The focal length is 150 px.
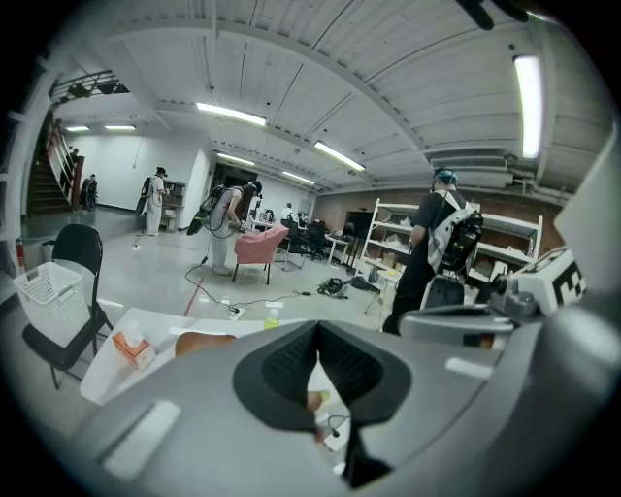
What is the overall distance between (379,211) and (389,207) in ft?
2.262

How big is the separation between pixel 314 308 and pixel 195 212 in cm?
500.4

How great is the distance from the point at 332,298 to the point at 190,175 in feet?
14.988

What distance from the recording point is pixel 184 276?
1489 mm

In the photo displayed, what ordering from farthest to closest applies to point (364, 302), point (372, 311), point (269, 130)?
point (269, 130)
point (364, 302)
point (372, 311)

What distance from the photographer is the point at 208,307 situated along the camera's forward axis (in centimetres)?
118.0

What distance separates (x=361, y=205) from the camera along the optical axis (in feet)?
14.654

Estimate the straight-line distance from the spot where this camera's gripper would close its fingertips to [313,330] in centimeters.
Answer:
1.6

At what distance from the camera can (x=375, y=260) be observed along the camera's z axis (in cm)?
303.3

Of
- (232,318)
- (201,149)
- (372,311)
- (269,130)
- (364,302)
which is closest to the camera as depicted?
(232,318)

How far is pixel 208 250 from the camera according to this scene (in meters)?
2.544

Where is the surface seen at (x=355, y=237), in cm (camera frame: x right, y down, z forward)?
(111.0, -27.4, 394.3)

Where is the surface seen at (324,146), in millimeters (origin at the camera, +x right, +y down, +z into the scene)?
(171, -1888, 2406)

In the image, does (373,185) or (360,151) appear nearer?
(360,151)

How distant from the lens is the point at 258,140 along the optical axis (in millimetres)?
3317

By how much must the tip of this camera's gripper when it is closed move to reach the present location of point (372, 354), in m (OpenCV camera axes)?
(0.022, 0.003, -0.047)

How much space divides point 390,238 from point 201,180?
568.7 centimetres

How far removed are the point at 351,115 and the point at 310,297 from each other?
290.7cm

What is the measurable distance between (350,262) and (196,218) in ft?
12.224

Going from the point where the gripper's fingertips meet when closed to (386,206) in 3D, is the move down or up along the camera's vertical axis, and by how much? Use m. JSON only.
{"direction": "up", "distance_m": 0.946}

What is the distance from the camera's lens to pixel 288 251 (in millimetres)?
2745

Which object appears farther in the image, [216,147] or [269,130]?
[216,147]

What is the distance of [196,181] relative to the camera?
11.276 ft

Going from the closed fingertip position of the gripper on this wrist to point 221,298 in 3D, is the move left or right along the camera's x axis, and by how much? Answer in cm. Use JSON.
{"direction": "left", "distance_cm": 102.7}

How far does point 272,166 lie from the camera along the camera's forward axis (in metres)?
4.750

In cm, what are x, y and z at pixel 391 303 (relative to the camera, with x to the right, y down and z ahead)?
(132.0, 97.5, 228.1)

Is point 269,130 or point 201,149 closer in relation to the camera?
point 269,130
